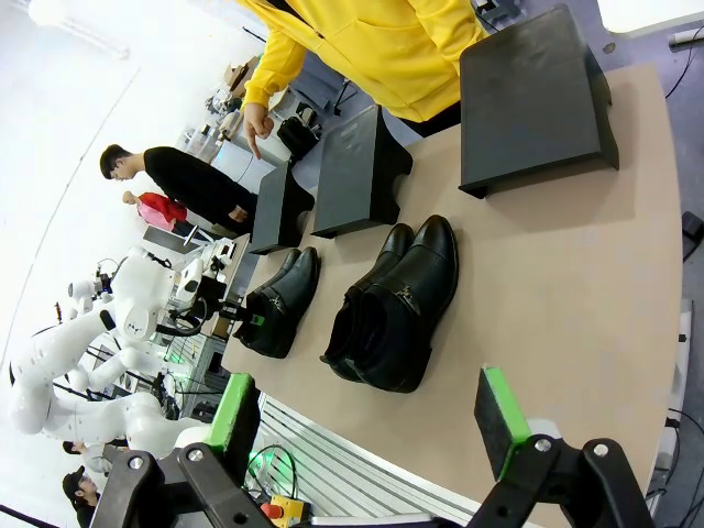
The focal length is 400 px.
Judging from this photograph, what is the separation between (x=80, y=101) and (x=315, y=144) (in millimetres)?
2712

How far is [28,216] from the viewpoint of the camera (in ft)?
10.38

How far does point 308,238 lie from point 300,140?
3.22m

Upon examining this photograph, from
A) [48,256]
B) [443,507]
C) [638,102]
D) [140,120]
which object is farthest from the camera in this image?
[140,120]

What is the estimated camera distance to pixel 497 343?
45.6 centimetres

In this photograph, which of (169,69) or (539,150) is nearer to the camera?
(539,150)

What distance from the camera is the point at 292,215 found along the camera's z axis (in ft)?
3.54

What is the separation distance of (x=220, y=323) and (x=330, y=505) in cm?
153.2

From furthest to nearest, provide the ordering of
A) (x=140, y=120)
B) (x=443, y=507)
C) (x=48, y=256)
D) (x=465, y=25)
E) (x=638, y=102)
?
(x=140, y=120) → (x=48, y=256) → (x=465, y=25) → (x=443, y=507) → (x=638, y=102)

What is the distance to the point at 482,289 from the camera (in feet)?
1.67

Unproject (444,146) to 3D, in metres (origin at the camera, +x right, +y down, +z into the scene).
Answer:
(0.172, -0.234, 0.709)

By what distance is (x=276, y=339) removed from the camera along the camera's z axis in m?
0.84

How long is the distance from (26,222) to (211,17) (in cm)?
306.3

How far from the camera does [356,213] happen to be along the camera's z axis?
737mm

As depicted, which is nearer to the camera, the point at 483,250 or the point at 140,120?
the point at 483,250

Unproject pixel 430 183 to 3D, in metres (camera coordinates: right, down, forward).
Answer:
(0.141, -0.160, 0.700)

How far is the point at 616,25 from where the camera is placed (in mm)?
453

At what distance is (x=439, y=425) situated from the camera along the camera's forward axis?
47.3 centimetres

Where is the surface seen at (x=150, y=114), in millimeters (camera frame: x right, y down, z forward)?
(-2254, -1743, 3804)

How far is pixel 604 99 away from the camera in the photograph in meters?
0.40

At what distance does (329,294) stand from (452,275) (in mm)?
339

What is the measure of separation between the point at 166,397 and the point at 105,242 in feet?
8.27
